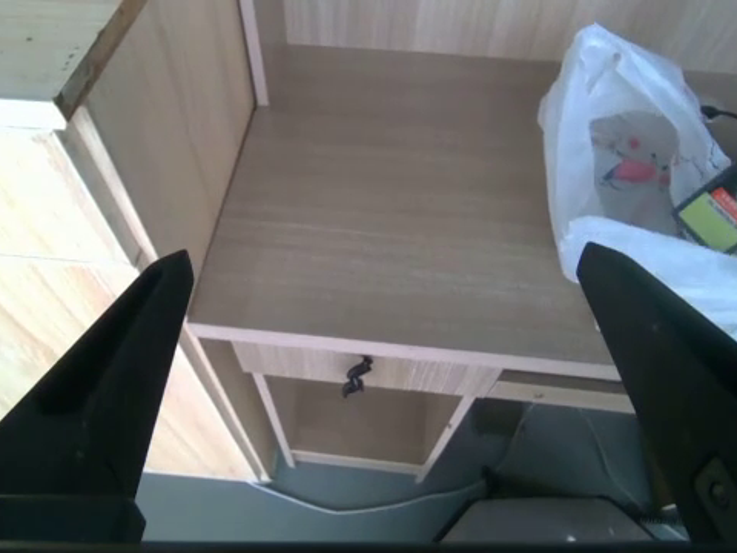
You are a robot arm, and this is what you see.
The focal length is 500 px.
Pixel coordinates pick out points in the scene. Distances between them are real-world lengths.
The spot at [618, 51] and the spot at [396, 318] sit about 14 inches from each other.
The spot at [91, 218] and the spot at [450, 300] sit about 13 inches from each other.
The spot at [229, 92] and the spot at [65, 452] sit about 21 inches from each other.
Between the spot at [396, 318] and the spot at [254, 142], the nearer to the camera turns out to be the spot at [396, 318].
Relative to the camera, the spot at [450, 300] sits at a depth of 20 inches.
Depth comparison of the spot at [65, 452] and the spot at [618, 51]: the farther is the spot at [618, 51].
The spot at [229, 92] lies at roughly 22 inches from the camera.
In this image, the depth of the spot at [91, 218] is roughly 13 inches.
